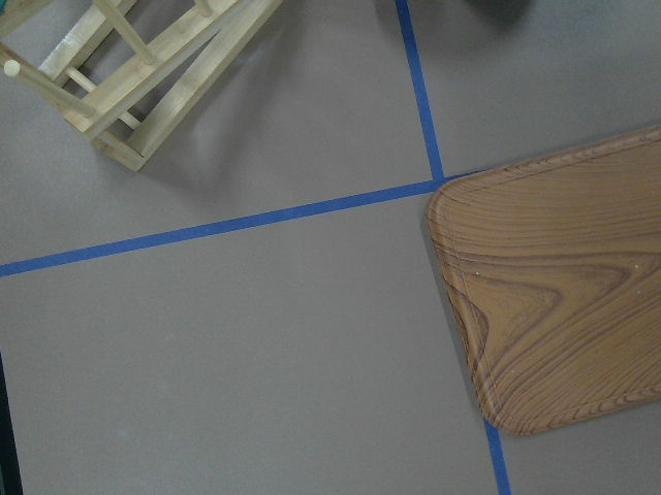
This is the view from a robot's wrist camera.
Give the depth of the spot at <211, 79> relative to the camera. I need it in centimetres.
The camera is 41.3 cm from the spot at <211, 79>.
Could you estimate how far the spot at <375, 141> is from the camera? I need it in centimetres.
It's roughly 41.7 cm from the lens.
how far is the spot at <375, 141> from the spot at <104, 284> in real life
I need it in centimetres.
Straight line: 26.4 cm.
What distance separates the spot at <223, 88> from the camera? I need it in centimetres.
42.4 cm from the camera.
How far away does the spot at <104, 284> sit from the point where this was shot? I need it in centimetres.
The spot at <104, 284> sits about 41.4 cm away.
